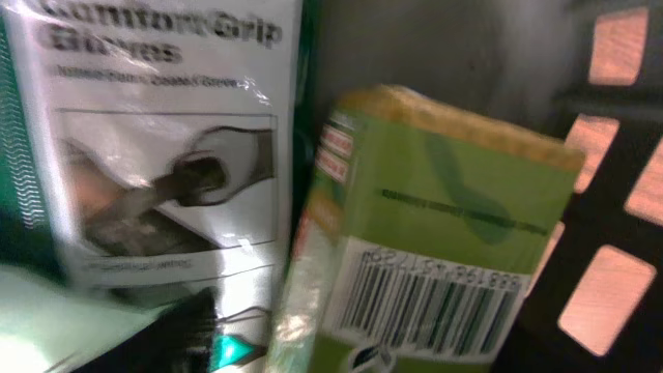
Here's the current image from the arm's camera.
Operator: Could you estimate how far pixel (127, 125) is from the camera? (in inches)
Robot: 3.1
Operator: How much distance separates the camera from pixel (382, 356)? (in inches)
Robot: 2.4
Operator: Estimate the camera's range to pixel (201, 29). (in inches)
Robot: 3.0
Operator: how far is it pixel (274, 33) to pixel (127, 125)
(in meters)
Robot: 0.041
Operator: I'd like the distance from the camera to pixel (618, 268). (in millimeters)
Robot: 85
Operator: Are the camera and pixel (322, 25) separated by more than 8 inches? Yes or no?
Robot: no
